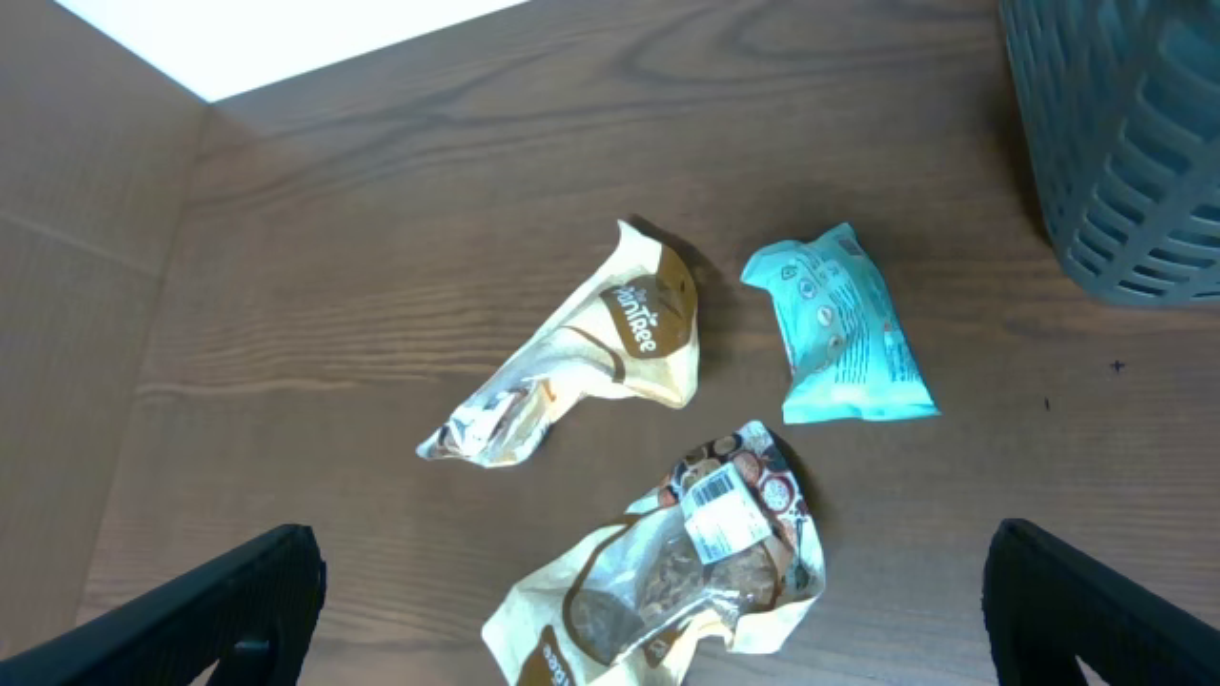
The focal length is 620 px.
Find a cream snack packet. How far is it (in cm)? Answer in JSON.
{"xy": [612, 349], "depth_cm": 37.3}
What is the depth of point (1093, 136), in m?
0.23
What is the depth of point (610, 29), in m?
0.51
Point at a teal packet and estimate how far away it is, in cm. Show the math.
Position in the image: (858, 380)
Edge pixels: (808, 243), (861, 418)
Size in the image = √((861 - 808)² + (418 - 243)²) = 183 px
Real size ≈ 10.2 cm
Distance from the camera = focal length · real size / size in the image = 620 · 10.2 / 183 = 34.6 cm
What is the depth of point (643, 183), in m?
0.46
